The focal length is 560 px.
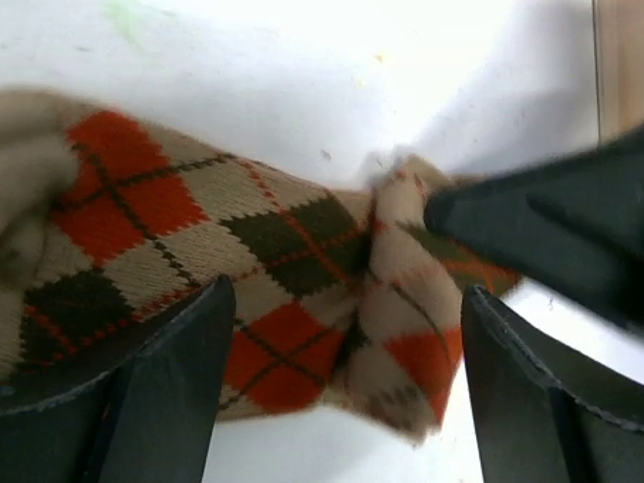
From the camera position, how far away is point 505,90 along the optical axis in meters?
0.247

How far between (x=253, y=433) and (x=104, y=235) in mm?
81

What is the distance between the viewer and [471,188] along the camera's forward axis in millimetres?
180

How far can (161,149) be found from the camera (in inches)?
5.63

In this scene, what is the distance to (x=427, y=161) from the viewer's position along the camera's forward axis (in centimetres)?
21.8

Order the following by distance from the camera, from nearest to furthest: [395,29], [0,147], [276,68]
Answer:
[0,147]
[276,68]
[395,29]

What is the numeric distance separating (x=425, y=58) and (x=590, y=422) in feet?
0.582

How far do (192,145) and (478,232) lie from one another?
0.307 feet

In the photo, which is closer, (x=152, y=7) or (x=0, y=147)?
(x=0, y=147)

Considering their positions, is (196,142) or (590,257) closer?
(196,142)

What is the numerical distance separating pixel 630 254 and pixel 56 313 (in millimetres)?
162

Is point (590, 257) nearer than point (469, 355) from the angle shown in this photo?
No

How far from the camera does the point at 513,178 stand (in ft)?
0.576

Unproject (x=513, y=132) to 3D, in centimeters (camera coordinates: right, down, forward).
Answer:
(9.1, -5.1, 25.5)

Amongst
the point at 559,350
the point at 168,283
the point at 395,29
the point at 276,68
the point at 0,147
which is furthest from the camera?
the point at 395,29

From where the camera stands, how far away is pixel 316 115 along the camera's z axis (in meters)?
0.182

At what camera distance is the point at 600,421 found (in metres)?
0.060

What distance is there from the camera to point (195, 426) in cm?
12.1

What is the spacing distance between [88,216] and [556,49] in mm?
241

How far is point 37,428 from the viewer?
66 mm

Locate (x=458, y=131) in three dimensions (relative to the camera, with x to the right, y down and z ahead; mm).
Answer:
(58, -46, 229)

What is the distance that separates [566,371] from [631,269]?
0.103 m

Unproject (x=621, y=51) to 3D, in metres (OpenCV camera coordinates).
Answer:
(0.164, -0.104, 0.288)
